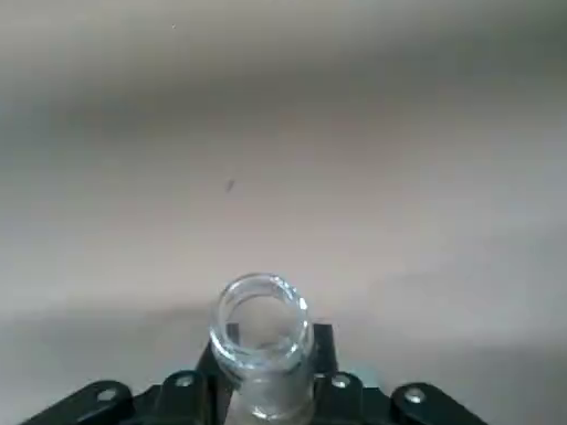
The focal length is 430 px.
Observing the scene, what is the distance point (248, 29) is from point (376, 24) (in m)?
0.085

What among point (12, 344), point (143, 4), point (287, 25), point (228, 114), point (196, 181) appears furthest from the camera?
point (143, 4)

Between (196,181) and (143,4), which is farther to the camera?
(143,4)

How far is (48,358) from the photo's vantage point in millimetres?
183

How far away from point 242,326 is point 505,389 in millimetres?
100

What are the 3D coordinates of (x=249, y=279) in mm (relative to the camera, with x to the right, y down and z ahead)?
(-11, 21, 135)

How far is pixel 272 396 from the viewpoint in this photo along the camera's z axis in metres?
0.129

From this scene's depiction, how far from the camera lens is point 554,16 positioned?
263mm

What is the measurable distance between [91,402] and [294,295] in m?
0.060

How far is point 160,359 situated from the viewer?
0.177m

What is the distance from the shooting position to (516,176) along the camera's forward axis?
204 mm

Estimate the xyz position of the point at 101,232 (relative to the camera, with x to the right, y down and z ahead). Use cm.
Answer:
(-9.0, 1.0, 21.4)

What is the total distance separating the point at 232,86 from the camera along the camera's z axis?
0.852 ft

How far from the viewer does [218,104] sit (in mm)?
253

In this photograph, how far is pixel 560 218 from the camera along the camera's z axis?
190 millimetres

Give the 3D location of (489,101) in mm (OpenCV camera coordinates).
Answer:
(114, -62, 231)

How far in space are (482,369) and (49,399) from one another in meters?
0.171

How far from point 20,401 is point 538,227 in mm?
231

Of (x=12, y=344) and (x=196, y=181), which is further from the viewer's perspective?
(x=196, y=181)

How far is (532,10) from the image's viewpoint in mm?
268

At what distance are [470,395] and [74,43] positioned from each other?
1.046 ft

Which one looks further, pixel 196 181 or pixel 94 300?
pixel 196 181

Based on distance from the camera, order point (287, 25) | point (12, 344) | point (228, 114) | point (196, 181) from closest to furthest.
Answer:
point (12, 344), point (196, 181), point (228, 114), point (287, 25)
